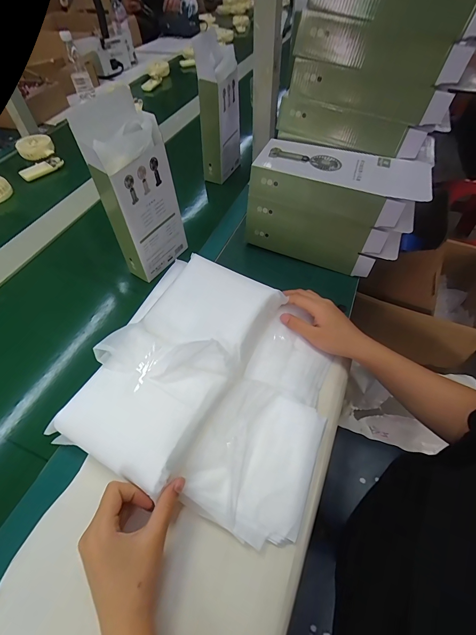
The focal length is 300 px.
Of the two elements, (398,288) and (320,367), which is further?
(398,288)

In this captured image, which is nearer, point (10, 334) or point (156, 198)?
point (156, 198)

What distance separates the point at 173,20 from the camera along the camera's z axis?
5.153 ft

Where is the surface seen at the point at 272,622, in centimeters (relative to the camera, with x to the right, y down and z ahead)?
(3.2, 28.6, 28.5)

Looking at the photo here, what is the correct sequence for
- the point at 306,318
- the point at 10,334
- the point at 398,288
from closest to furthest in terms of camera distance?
the point at 306,318 < the point at 10,334 < the point at 398,288

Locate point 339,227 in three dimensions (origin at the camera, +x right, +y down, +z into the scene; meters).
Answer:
(0.160, -0.142, 0.481)

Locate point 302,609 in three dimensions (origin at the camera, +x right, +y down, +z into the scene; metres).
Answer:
(0.085, 0.383, 0.399)

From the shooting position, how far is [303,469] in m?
0.338

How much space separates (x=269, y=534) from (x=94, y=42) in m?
1.583

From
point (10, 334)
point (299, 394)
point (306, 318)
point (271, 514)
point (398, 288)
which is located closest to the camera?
point (271, 514)

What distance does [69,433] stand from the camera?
0.327m

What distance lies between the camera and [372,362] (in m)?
0.404

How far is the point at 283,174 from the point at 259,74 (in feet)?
0.861

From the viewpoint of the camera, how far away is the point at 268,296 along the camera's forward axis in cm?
40.8

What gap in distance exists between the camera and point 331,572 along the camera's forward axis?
0.429 metres

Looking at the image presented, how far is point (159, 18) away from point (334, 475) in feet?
7.240

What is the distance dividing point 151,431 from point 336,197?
1.310 feet

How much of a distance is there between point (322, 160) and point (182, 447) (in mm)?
449

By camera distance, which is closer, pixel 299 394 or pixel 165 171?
pixel 299 394

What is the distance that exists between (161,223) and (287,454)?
0.394m

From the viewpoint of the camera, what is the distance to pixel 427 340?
907 millimetres

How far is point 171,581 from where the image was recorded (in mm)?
290

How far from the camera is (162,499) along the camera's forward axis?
0.290 meters
